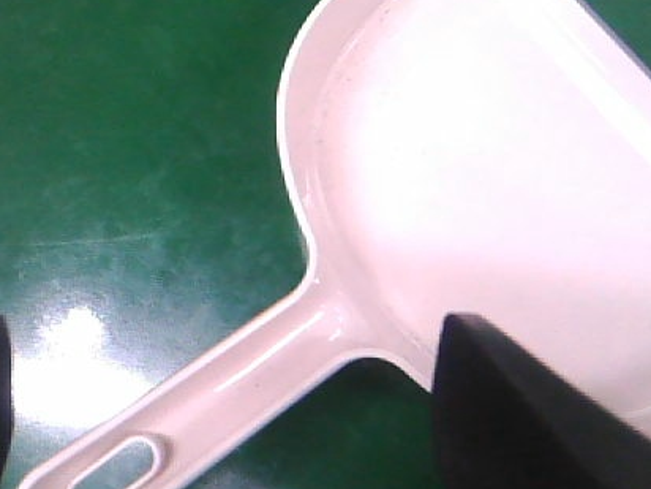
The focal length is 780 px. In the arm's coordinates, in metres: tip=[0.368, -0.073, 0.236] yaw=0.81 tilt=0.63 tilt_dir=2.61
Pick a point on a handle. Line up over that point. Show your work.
Handle: pixel (193, 418)
Going straight down, the gripper lands at: (290, 359)
Gap right in the image ≈ -0.031 m
Gap up in the image ≈ -0.018 m
Image right, in the arm's axes = (cos(yaw), sin(yaw)) = (cos(0.81), sin(0.81)) = (0.689, 0.724)
Image up, in the arm's axes = (-sin(yaw), cos(yaw)) = (-0.724, 0.689)
Move = gap right × image right + gap up × image up = -0.031 × (0.689, 0.724) + (-0.018) × (-0.724, 0.689) = (-0.008, -0.035) m
Goal = tip + move = (0.368, -0.073) + (-0.008, -0.035) = (0.360, -0.108) m
Length of the move = √((-0.008)² + (-0.035)²) = 0.036 m
Lined up to begin with (within 0.02 m)? 0.036 ≥ 0.02, so no
